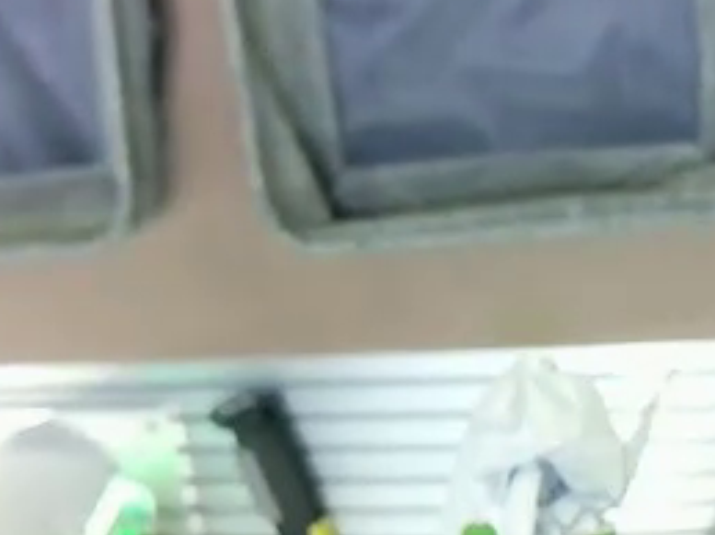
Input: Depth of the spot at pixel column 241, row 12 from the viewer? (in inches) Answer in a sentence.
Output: The camera is separated from the spot at pixel column 241, row 12 by 20.2 inches.
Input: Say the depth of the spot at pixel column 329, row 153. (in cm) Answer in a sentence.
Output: Seen from the camera, the spot at pixel column 329, row 153 lies at a depth of 59.2 centimetres.
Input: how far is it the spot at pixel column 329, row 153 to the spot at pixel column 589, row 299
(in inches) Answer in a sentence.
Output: Between the spot at pixel column 329, row 153 and the spot at pixel column 589, row 299, the distance is 7.1 inches.
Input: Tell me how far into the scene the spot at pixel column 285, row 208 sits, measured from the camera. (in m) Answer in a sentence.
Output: The spot at pixel column 285, row 208 appears at a camera distance of 0.549 metres.
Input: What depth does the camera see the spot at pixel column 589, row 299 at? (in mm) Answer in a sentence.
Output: The spot at pixel column 589, row 299 appears at a camera distance of 608 millimetres.
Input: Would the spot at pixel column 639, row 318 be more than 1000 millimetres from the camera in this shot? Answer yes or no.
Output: no
